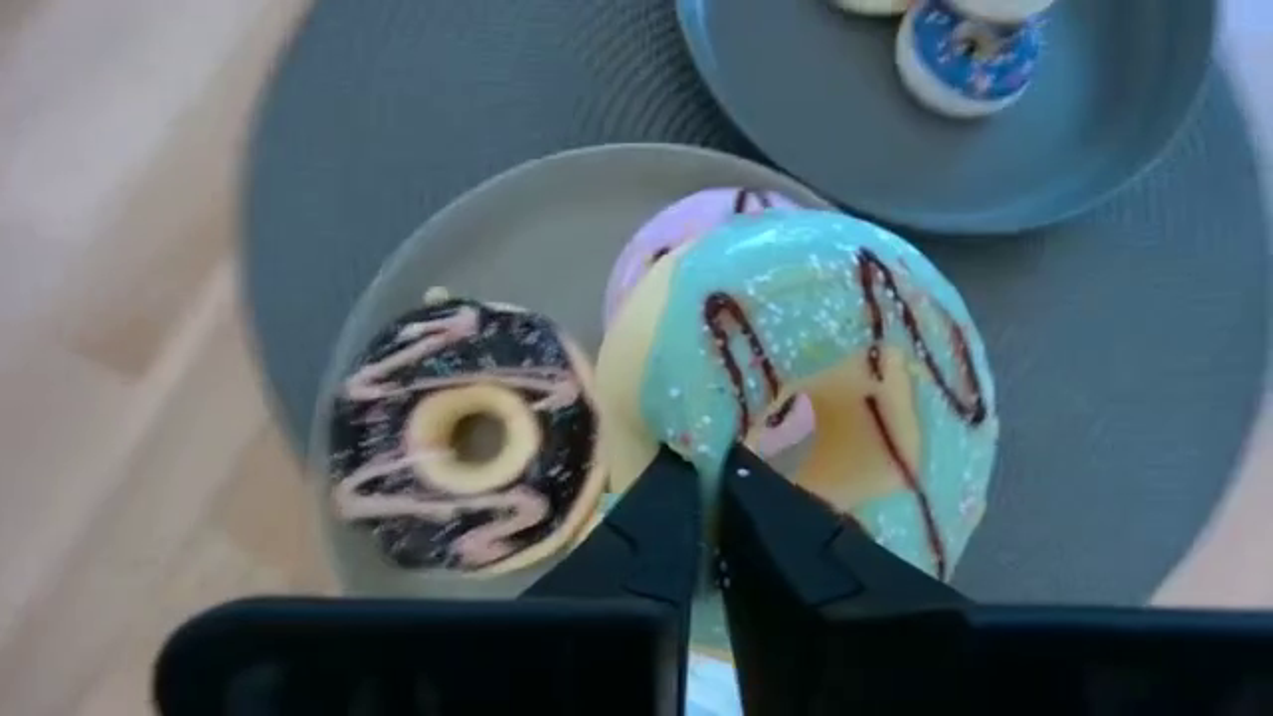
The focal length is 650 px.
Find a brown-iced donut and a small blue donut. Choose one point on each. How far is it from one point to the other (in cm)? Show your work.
Brown-iced donut: pixel (462, 514), depth: about 18.5 cm
Small blue donut: pixel (979, 56), depth: about 22.2 cm
Difference across the image: about 22.6 cm
Depth difference = 22.2 - 18.5 = 3.7 cm
Straight-line distance = sqrt(difference across the image^2 + depth difference^2) = sqrt(22.6^2 + 3.7^2) = 22.9 cm
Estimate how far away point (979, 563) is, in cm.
21.5
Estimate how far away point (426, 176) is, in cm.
22.9
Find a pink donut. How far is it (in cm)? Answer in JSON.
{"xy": [705, 209], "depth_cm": 20.4}
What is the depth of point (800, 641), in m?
0.062
